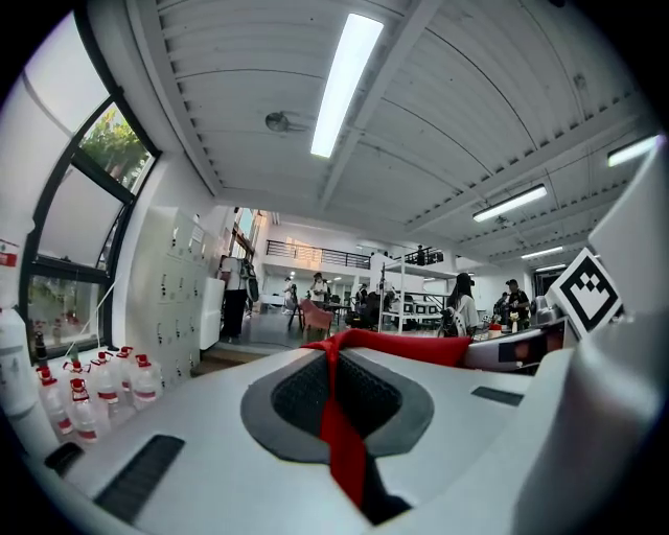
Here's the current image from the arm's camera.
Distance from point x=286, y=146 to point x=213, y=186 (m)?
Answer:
1.43 metres.
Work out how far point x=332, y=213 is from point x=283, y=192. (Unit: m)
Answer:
0.93 metres.
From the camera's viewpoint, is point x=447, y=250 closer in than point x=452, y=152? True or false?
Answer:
False.
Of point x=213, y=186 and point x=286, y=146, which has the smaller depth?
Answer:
Point x=286, y=146.
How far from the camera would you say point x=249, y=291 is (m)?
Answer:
2.45 metres.
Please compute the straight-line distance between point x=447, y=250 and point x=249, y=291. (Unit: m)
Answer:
4.44 metres.
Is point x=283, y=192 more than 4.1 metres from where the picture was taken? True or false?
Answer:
False.
